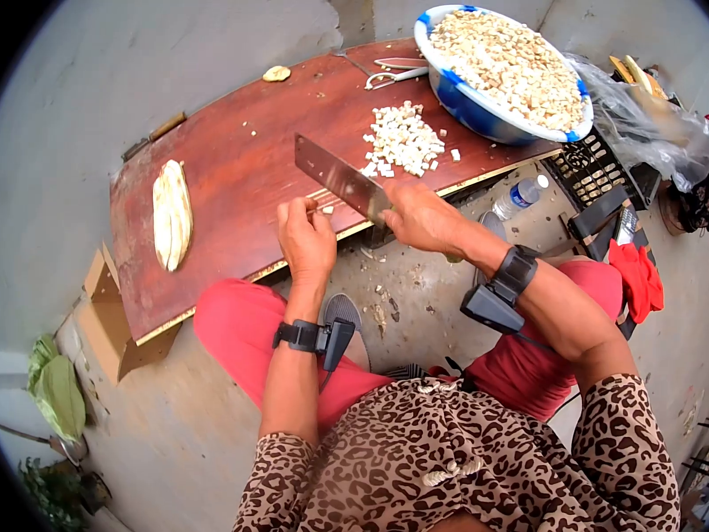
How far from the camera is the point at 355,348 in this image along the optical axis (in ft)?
1.95

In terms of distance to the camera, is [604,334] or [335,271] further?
[335,271]

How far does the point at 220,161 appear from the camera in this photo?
16.91 inches

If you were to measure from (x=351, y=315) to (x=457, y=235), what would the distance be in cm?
41.1

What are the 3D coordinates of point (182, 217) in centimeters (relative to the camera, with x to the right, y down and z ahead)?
(-29.7, -8.4, 39.6)

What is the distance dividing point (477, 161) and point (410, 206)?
24.3 centimetres

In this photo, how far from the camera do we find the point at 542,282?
0.22 metres

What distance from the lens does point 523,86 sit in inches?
12.01

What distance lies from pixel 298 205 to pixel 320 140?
0.15 m

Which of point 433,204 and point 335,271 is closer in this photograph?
point 433,204

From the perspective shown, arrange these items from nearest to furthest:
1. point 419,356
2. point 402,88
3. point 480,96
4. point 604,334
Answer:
point 604,334, point 480,96, point 402,88, point 419,356

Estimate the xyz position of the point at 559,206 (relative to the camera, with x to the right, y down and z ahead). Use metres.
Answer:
(0.660, -0.202, 0.688)

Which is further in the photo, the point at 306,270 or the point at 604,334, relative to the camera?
the point at 306,270

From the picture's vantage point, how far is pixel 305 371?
30.9cm

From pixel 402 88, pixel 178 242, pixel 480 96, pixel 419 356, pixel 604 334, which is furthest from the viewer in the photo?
pixel 419 356

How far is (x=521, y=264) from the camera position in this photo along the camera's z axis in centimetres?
23.3

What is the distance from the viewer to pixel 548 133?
0.30 metres

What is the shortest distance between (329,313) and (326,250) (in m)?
0.34

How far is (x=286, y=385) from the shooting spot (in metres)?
0.30

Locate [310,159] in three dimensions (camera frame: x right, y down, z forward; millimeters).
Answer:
(-68, -158, 382)

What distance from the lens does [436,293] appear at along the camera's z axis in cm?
66.9

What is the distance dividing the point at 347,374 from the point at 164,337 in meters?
0.61

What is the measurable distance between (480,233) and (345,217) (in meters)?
0.22
